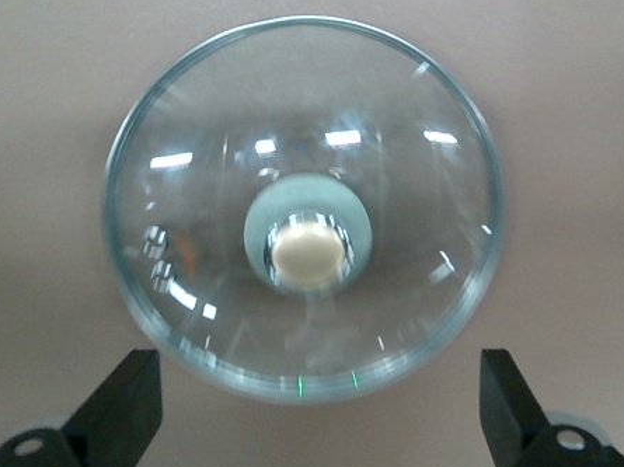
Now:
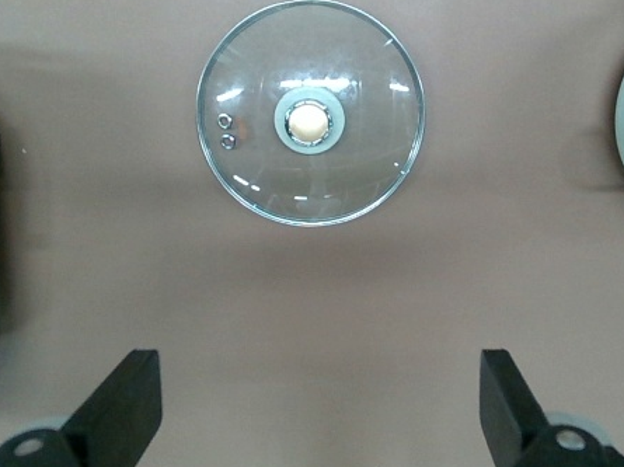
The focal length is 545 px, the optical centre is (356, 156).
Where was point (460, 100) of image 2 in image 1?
[557, 174]
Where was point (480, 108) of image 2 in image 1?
[589, 186]
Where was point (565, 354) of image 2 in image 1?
out of view
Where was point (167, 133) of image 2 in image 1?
[59, 255]
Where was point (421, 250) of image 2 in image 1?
hidden
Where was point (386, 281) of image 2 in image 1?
[438, 461]
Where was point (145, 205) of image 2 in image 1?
[30, 374]
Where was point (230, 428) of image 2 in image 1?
out of view
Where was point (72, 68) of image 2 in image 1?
out of view
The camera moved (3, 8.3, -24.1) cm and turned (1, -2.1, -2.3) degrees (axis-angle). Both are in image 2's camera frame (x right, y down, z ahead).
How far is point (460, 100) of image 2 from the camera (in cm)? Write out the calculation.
Match in image 1: (557, 174)
Lens distortion: small
Corrected for the turn = (557, 174) rotated by (-1, 2.1, 2.3) degrees = (579, 192)
Disparity in x = 579 − 460 = 119 px
Pixels from centre = 579 − 356 = 223 px
Depth = (focal length × move right − pixels from centre × move ahead) ÷ disparity = (545 × 3 − 223 × (-24.1)) ÷ 119 = (1635 − (-5374.3)) ÷ 119 = 7009.3 ÷ 119 = 58.9 cm
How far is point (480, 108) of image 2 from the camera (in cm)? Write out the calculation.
Match in image 1: (589, 186)
Lens distortion: small
Corrected for the turn = (589, 186) rotated by (-1, 2.1, 2.3) degrees = (612, 206)
Disparity in x = 612 − 480 = 132 px
Pixels from centre = 612 − 356 = 256 px
Depth = (focal length × move right − pixels from centre × move ahead) ÷ disparity = (545 × 3 − 256 × (-24.1)) ÷ 132 = (1635 − (-6169.6)) ÷ 132 = 7804.6 ÷ 132 = 59.1 cm
